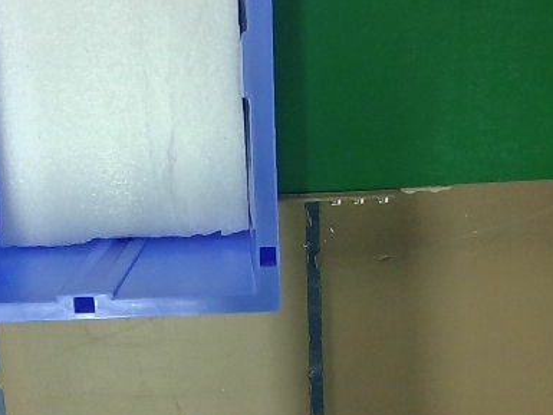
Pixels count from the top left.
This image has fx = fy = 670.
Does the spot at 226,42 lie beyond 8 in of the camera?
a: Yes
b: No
a: Yes
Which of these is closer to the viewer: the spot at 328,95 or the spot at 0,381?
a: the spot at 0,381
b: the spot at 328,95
b: the spot at 328,95
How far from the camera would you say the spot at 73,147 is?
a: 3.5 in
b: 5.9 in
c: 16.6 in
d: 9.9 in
c: 16.6 in
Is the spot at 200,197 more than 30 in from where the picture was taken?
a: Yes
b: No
b: No
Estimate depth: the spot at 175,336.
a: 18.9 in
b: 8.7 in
a: 18.9 in
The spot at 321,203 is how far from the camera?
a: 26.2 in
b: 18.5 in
b: 18.5 in
